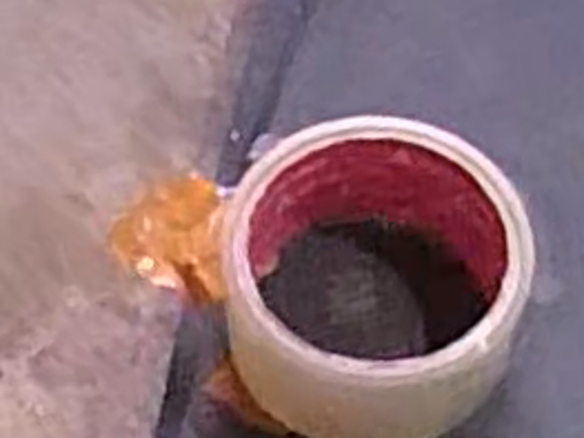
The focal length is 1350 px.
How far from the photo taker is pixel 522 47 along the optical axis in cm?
48.0

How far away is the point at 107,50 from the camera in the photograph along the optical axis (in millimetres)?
566

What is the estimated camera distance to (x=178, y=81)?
1.822ft

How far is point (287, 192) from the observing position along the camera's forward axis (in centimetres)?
41.4

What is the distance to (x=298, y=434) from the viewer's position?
0.398 metres

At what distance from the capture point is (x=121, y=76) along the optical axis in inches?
21.95

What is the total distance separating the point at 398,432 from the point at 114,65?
0.760 ft

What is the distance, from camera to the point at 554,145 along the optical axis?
1.521 feet

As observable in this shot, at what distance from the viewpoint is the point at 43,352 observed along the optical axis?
0.488 metres

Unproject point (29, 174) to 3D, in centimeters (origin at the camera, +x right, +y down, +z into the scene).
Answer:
(-10.1, -1.7, 53.2)

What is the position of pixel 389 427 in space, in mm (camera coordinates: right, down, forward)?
(29, 62, 394)

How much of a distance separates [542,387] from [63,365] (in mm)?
176

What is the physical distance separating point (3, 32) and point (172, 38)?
70mm

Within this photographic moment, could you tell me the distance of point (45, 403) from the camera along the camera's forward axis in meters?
0.478

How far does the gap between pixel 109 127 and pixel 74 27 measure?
5.7 cm

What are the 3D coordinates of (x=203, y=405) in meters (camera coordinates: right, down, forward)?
(-0.027, 0.057, 0.411)
